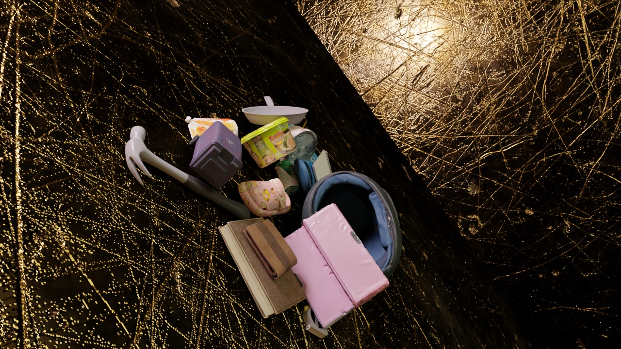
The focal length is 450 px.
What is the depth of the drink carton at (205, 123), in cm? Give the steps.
Endpoints: (188, 127), (237, 127)
Physical size ≈ 12.2 cm
Apparent size = 237 - 188 = 49 px
Distance from the camera = focal length × physical size / apparent size = 450 × 12.2 / 49 = 112.0 cm
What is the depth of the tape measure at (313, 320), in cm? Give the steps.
Endpoints: (304, 307), (327, 335)
Physical size ≈ 8.0 cm
Apparent size = √((327 - 304)² + (335 - 307)²) = 36 px
Distance from the camera = focal length × physical size / apparent size = 450 × 8.0 / 36 = 100.0 cm
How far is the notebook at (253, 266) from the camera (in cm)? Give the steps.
Endpoints: (241, 220), (285, 310)
Physical size ≈ 21.7 cm
Apparent size = √((285 - 241)² + (310 - 220)²) = 100 px
Distance from the camera = focal length × physical size / apparent size = 450 × 21.7 / 100 = 97.7 cm
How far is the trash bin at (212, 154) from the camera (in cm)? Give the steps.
Endpoints: (235, 134), (199, 175)
Physical size ≈ 11.9 cm
Apparent size = √((235 - 199)² + (175 - 134)²) = 55 px
Distance from the camera = focal length × physical size / apparent size = 450 × 11.9 / 55 = 97.4 cm
